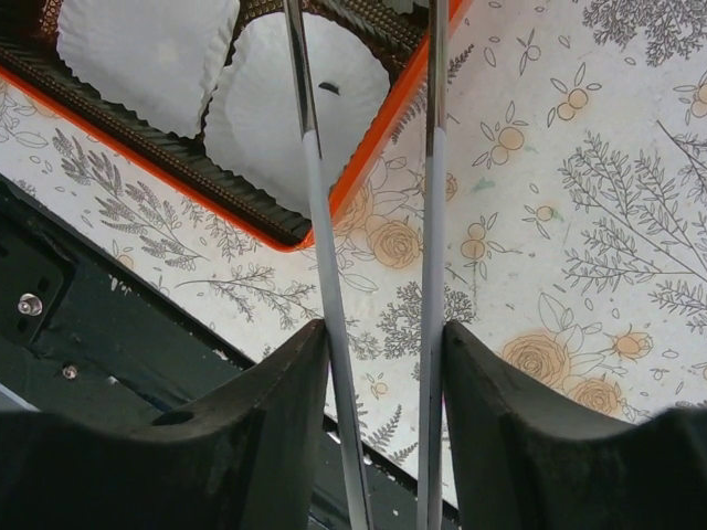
Q1. From the viewpoint of this shot, is the spot at pixel (287, 159) under 110 millimetres away?
A1. Nope

Q2. From the viewpoint of this shot, is the spot at pixel (40, 306) under 600 millimetres away?
A2. Yep

Q3. From the viewpoint of this shot, is the spot at pixel (404, 182) under 400 millimetres away?
A3. Yep

Q4. From the viewpoint of this shot, is the spot at pixel (540, 277) under 200 millimetres away?
A4. Nope

Q5. From the viewpoint of this shot, is the spot at pixel (63, 225) under 200 millimetres away?
A5. Nope

